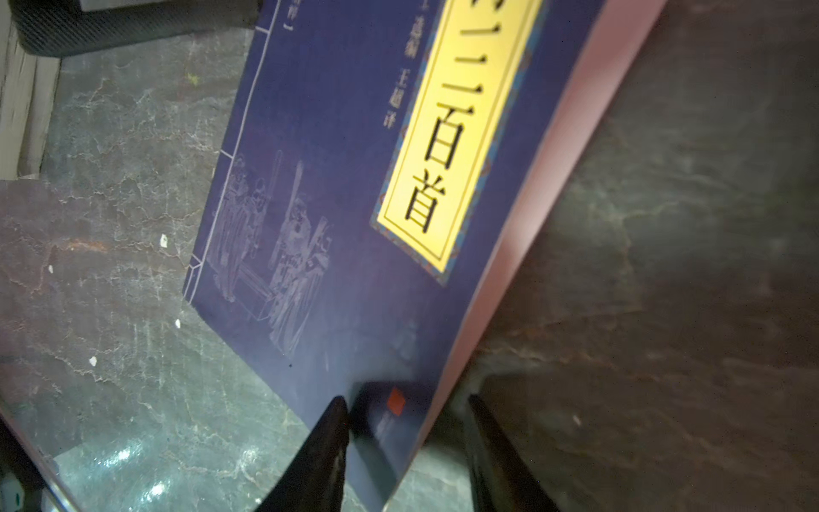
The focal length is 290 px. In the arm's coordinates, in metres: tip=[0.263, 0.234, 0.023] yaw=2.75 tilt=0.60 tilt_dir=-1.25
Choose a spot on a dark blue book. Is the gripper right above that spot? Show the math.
Dark blue book: at (405, 137)
Where the gripper would land: (406, 415)
Offset right in the picture ≈ 0.002 m
Offset up in the picture ≈ 0.083 m
Picture right, in the arm's axes = (cos(yaw), sin(yaw)) = (cos(2.75), sin(2.75)) = (-0.924, 0.382)
Picture up, in the arm's axes = (-sin(yaw), cos(yaw)) = (-0.382, -0.924)
Move = offset right · picture right + offset up · picture up = 0.002 · (-0.924, 0.382) + 0.083 · (-0.382, -0.924) = (-0.034, -0.076) m
Target = tip + move = (0.263, 0.234) + (-0.034, -0.076) = (0.229, 0.158) m
Distance to move = √((-0.034)² + (-0.076)²) = 0.083 m
Lined up (within 0.02 m)? 0.083 ≥ 0.02, so no
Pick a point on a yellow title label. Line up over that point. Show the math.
Yellow title label: at (484, 29)
Where the gripper would land: (406, 415)
Offset right in the picture ≈ 0.025 m
Offset up in the picture ≈ 0.104 m
Picture right, in the arm's axes = (cos(yaw), sin(yaw)) = (cos(2.75), sin(2.75)) = (-0.924, 0.382)
Picture up, in the arm's axes = (-sin(yaw), cos(yaw)) = (-0.382, -0.924)
Move = offset right · picture right + offset up · picture up = 0.025 · (-0.924, 0.382) + 0.104 · (-0.382, -0.924) = (-0.063, -0.087) m
Target = tip + move = (0.263, 0.234) + (-0.063, -0.087) = (0.200, 0.147) m
Distance to move = √((-0.063)² + (-0.087)²) = 0.107 m
Already lined up (within 0.02 m)? 0.107 ≥ 0.02, so no
